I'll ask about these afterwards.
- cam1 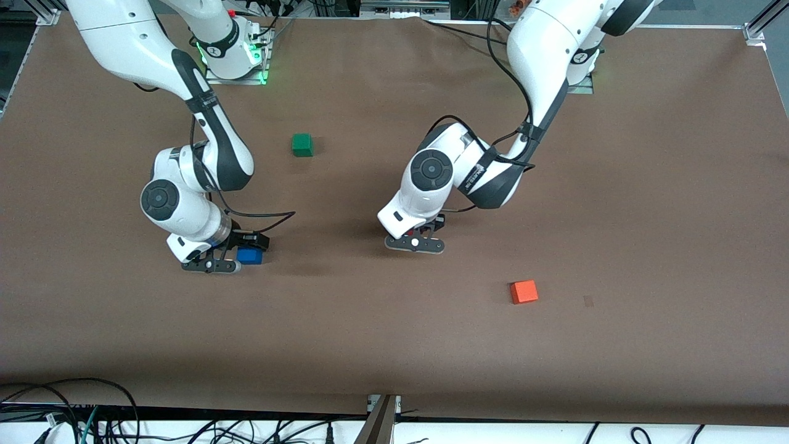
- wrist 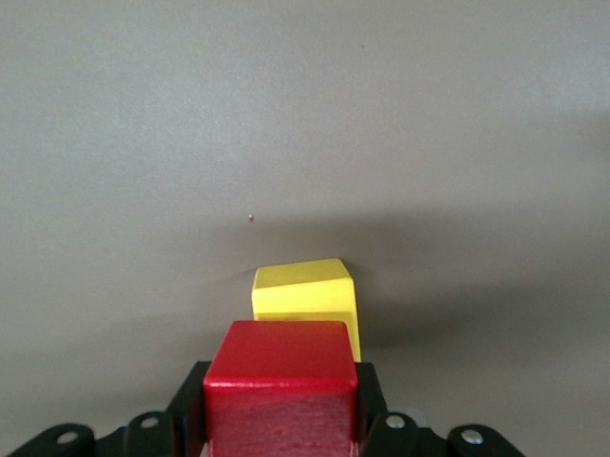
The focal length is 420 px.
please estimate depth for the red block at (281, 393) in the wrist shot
5.3 in
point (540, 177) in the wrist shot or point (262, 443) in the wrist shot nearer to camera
Point (262, 443) in the wrist shot
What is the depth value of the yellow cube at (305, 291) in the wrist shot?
7.3 in
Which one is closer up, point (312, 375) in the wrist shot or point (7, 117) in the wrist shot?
Point (312, 375) in the wrist shot
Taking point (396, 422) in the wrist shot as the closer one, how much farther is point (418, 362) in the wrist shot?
5.5 in
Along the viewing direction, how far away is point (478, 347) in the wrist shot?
10.0 in
